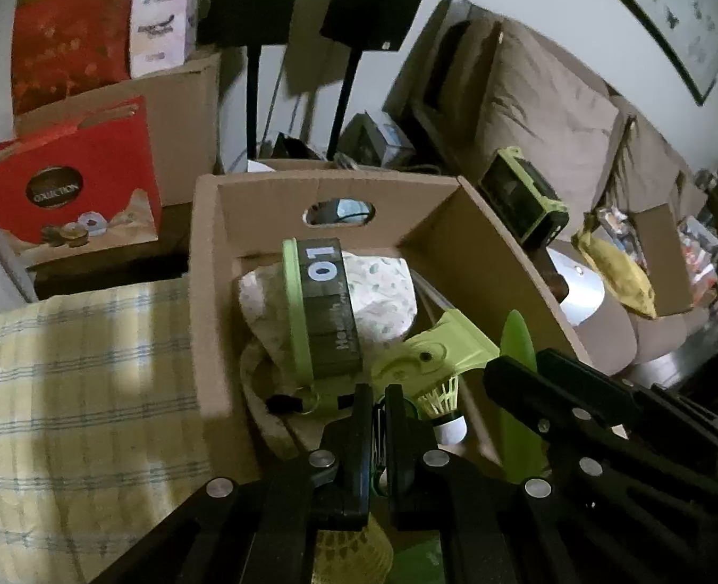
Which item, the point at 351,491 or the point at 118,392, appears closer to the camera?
the point at 351,491

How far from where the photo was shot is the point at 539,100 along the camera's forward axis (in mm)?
593

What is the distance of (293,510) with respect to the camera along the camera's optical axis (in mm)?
58

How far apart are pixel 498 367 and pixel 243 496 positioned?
0.101 m

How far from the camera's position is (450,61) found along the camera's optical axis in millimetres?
703

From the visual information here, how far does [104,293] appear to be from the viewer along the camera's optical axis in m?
0.226

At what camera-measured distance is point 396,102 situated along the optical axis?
859 mm

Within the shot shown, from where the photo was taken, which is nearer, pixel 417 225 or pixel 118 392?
pixel 118 392

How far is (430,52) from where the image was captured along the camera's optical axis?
0.704 metres

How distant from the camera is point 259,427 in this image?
0.176 metres

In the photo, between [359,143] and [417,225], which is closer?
[417,225]

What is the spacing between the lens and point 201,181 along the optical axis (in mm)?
200

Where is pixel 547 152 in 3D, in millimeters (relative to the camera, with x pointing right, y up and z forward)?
(453, 350, 659)

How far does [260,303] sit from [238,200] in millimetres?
76

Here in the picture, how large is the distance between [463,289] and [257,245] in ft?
0.615

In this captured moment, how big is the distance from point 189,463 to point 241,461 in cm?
9.6

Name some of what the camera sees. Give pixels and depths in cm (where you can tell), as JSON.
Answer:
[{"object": "yellow checked cloth", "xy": [61, 393]}, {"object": "floral cloth", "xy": [380, 298], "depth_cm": 23.9}, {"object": "open cardboard box", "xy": [210, 298], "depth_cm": 14.9}, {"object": "red gift box", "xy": [66, 181]}, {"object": "shuttlecock", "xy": [446, 409], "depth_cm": 21.1}, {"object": "small green carabiner", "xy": [380, 425]}]

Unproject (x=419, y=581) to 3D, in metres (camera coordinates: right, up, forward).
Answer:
(0.024, -0.122, 0.098)
